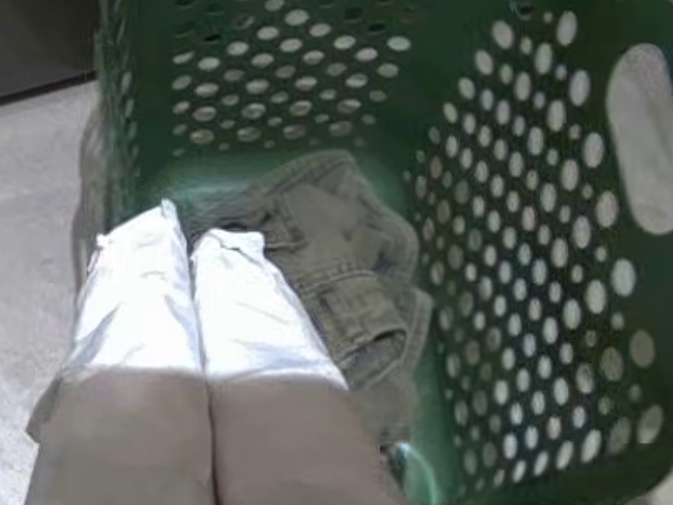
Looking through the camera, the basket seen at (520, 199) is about 28.0 in away.
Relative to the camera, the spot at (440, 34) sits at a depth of 29.9 in.
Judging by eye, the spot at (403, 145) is 33.7 in from the camera.
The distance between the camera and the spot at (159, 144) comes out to 32.1 in.
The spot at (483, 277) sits 30.0 in from the camera.
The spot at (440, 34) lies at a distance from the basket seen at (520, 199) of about 5.1 in.
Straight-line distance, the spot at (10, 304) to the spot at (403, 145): 12.7 in.
